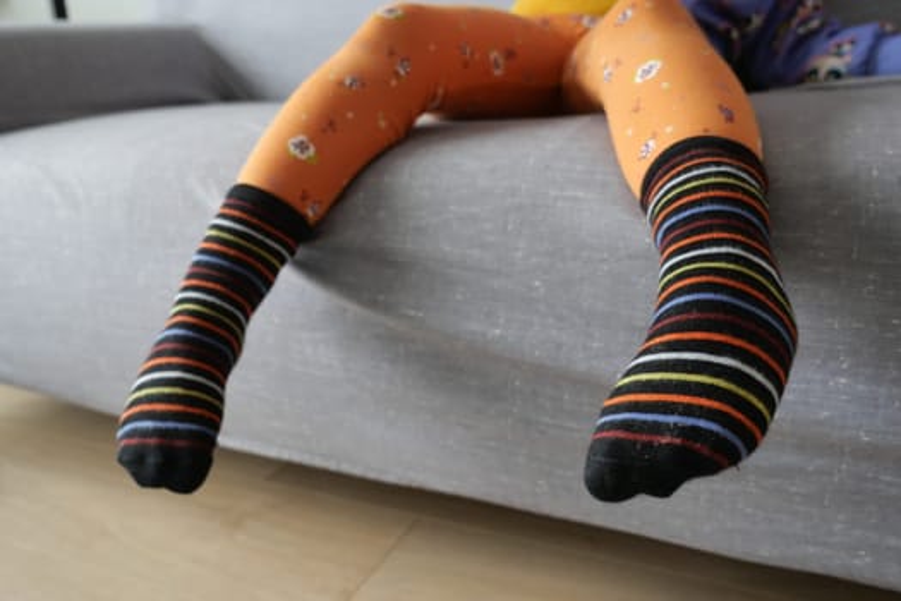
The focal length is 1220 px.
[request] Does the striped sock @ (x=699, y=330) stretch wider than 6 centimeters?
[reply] Yes.
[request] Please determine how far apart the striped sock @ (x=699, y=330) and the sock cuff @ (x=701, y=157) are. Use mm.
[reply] 136
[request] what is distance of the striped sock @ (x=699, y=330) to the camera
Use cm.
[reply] 70.2
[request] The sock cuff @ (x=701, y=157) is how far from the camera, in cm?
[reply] 78.1
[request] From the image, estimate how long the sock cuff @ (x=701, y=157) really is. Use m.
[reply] 0.071
